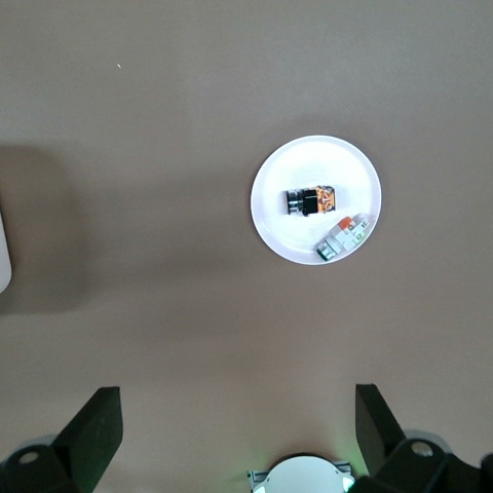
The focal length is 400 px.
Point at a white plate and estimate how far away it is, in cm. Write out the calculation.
Position in the image: (308, 161)
Opposite edges: (251, 200), (380, 200)
Size in the image = 380 − 251 = 129 px
Real size ≈ 18.5 cm
Distance from the camera = focal length × real size ÷ size in the image = 400 × 18.5 ÷ 129 = 57.4 cm
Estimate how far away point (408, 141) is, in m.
0.55
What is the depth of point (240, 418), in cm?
69.1
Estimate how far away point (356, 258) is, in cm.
60.5
